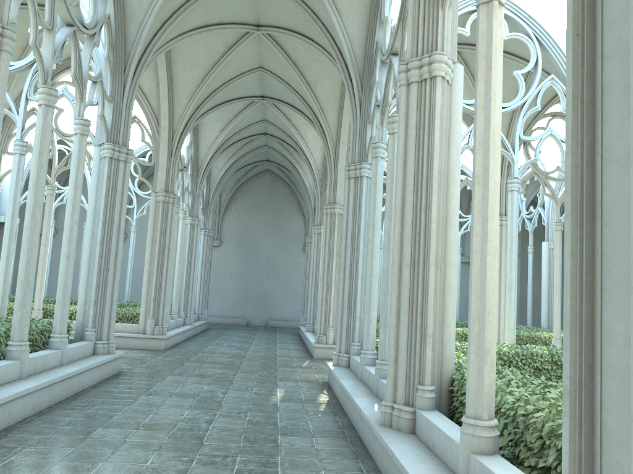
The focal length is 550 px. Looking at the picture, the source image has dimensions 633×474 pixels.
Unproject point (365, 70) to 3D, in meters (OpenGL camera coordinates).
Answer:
(0.91, 3.11, -10.19)

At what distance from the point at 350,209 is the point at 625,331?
27.3 ft

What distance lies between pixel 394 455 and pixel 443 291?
67.6 inches

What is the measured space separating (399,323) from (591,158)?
11.5 feet

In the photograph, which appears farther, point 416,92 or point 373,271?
point 373,271

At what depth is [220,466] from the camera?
16.2 ft

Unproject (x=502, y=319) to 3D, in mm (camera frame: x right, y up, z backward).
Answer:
(4979, -2205, -14645)

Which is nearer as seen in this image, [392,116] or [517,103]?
[392,116]

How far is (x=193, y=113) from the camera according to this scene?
585 inches

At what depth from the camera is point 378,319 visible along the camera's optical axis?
2202cm

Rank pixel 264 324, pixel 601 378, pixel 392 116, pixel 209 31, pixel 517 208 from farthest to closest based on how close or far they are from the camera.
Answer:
1. pixel 264 324
2. pixel 209 31
3. pixel 517 208
4. pixel 392 116
5. pixel 601 378

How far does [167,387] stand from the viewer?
8.72 m

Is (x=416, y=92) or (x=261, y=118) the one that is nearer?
(x=416, y=92)

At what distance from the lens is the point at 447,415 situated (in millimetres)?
5315

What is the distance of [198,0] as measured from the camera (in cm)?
1047

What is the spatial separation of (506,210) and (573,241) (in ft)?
45.0

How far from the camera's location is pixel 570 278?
210 centimetres

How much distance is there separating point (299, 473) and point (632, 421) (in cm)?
371

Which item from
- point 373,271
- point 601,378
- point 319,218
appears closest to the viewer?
point 601,378

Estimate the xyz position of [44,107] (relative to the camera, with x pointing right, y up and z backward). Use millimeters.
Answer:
(-3492, 1665, -7047)

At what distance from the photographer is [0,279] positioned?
31.5 feet

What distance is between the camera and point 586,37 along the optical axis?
2.17 meters

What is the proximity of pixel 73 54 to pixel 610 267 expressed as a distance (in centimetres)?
814
